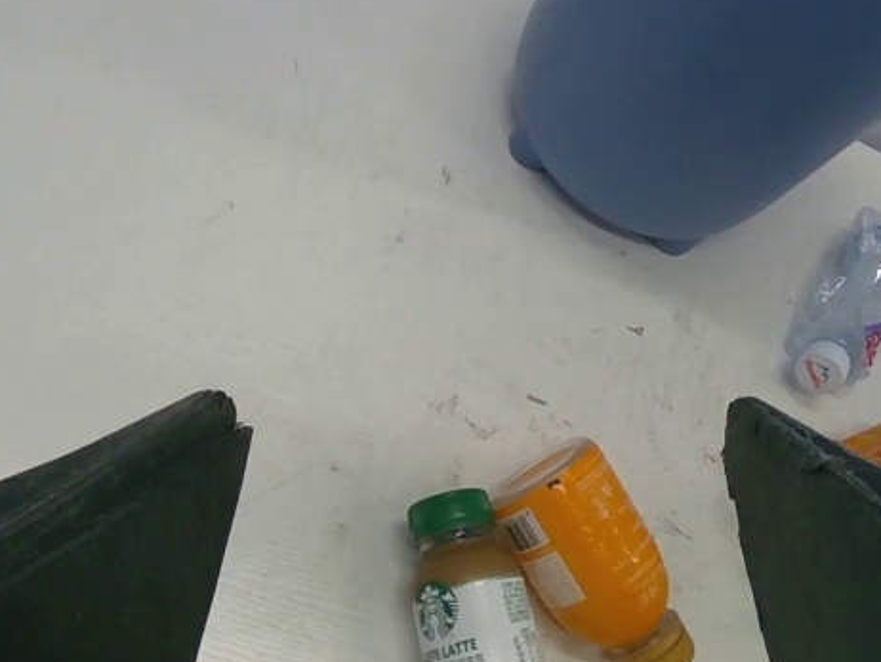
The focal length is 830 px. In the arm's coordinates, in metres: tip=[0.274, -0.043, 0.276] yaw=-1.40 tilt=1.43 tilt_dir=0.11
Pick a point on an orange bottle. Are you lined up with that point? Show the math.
Orange bottle: at (574, 531)
Where the gripper would land if lowered straight down: (260, 635)
Gap right in the picture ≈ 0.127 m
Gap up in the picture ≈ 0.047 m
Picture right, in the arm's axes = (cos(yaw), sin(yaw)) = (cos(-1.40), sin(-1.40)) = (0.170, -0.985)
Picture up, in the arm's axes = (-sin(yaw), cos(yaw)) = (0.985, 0.170)
Move = gap right * picture right + gap up * picture up = 0.127 * (0.170, -0.985) + 0.047 * (0.985, 0.170) = (0.068, -0.117) m
Target = tip + move = (0.274, -0.043) + (0.068, -0.117) = (0.342, -0.160) m
Length of the move = sqrt(0.068^2 + (-0.117)^2) = 0.135 m
Lined up (within 0.02 m)? 0.135 >= 0.02, so no
